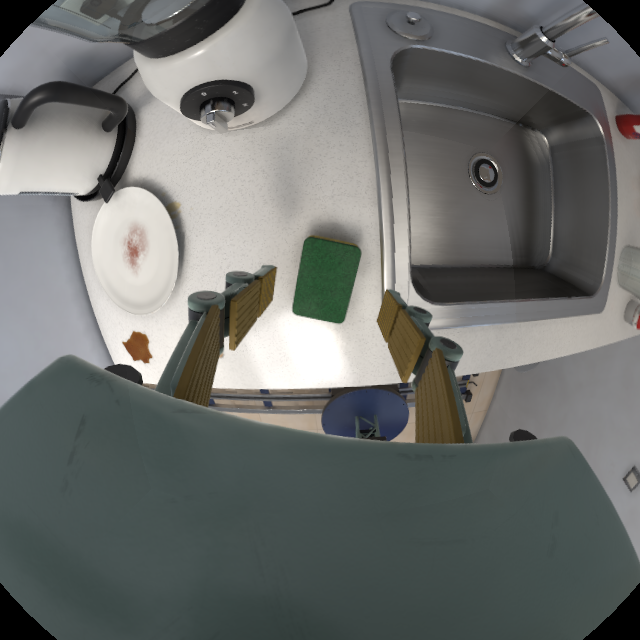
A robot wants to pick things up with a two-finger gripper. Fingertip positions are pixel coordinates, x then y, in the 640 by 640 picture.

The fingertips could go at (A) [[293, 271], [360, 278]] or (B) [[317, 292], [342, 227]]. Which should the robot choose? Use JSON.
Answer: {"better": "A", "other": "finger_hits_object"}

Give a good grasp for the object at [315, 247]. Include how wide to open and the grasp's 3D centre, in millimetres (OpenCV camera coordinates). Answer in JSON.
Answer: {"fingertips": [[291, 270], [360, 284]], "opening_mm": 87, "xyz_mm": [8, -52, 300]}

